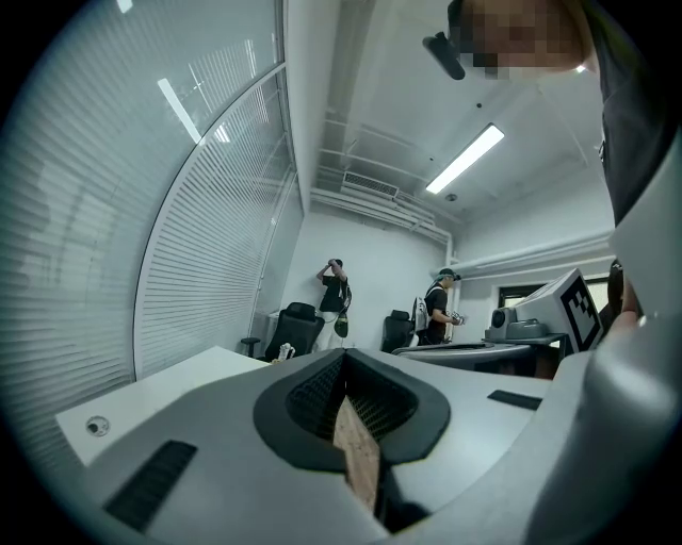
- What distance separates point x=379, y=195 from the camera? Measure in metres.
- about 2.402 m
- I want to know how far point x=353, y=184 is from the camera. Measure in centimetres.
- about 226.8 cm
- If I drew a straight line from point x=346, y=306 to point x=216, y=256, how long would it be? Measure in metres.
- about 1.905 m
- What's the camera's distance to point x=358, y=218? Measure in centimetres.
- about 299.3 cm
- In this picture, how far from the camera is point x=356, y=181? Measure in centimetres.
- about 222.9 cm
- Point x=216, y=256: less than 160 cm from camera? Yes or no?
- yes
